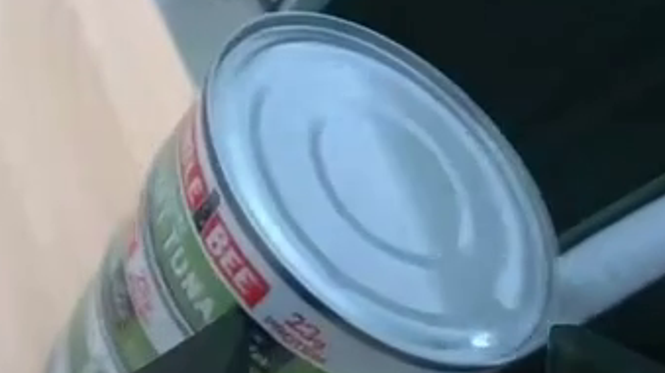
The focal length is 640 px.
**How far left or right of the fingertips is the green-sided tuna tin located at (350, 214)?**
left by 1 cm

**would 2.7 cm of forward travel leave the gripper short of the green-sided tuna tin located at (350, 214)**
no

**Which way in the onboard image, up or down, gets the tool pointing at the green-sided tuna tin located at (350, 214)?**
up

